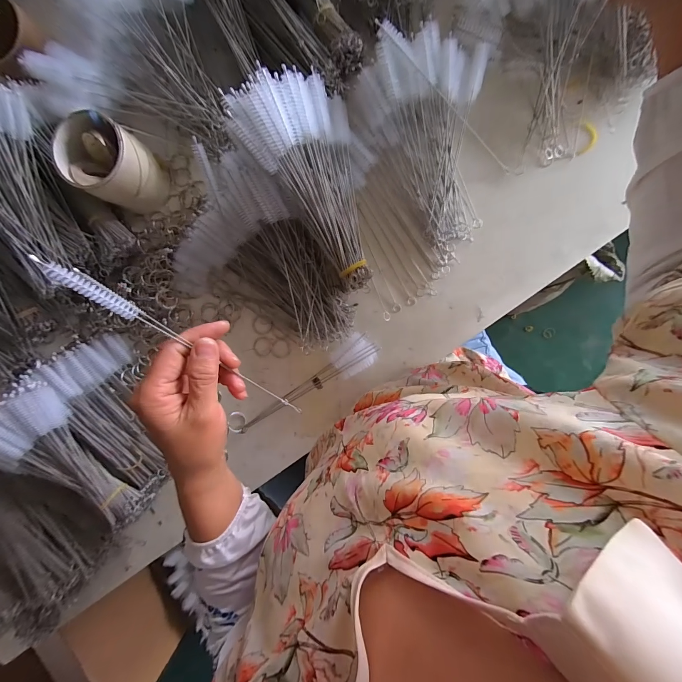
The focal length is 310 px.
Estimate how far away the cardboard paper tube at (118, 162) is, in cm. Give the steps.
Edges: (53, 134), (170, 191)
Real size ≈ 15.2 cm
Size in pixels = √((170 − 53)² + (191 − 134)²) = 130 px
Distance = focal length × real size ÷ size in pixels = 310 × 15.2 ÷ 130 = 36.2 cm
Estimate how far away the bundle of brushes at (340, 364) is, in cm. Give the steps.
Edges: (234, 432), (373, 342)
Real size ≈ 20.4 cm
Size in pixels = √((373 − 234)² + (432 − 342)²) = 166 px
Distance = focal length × real size ÷ size in pixels = 310 × 20.4 ÷ 166 = 38.1 cm
